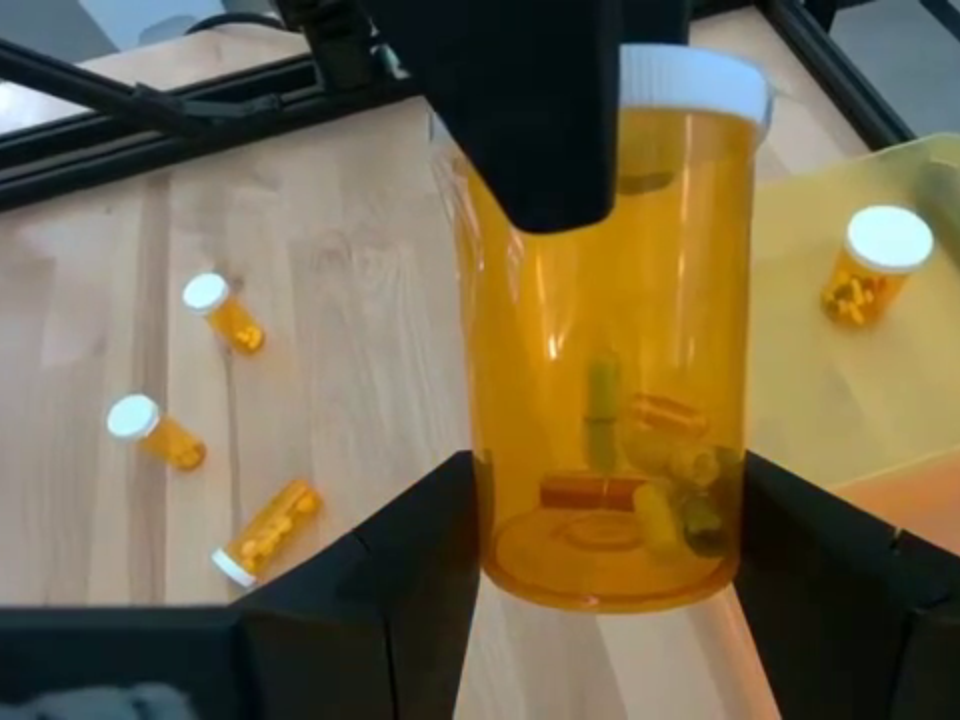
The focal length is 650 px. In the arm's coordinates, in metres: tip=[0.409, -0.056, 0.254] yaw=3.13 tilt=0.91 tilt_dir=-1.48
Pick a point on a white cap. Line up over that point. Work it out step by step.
White cap: pixel (697, 81)
Where the gripper would land: (597, 473)
Gap right in the image ≈ 0.016 m
Gap up in the image ≈ 0.028 m
Image right, in the arm's axes = (cos(yaw), sin(yaw)) = (cos(3.13), sin(3.13)) = (-1.000, 0.012)
Image up, in the arm's axes = (-sin(yaw), cos(yaw)) = (-0.012, -1.000)
Move = gap right · image right + gap up · image up = 0.016 · (-1.000, 0.012) + 0.028 · (-0.012, -1.000) = (-0.016, -0.028) m
Goal = tip + move = (0.409, -0.056) + (-0.016, -0.028) = (0.393, -0.084) m
Length of the move = √((-0.016)² + (-0.028)²) = 0.032 m
Lined up already (within 0.02 m)? 0.032 ≥ 0.02, so no
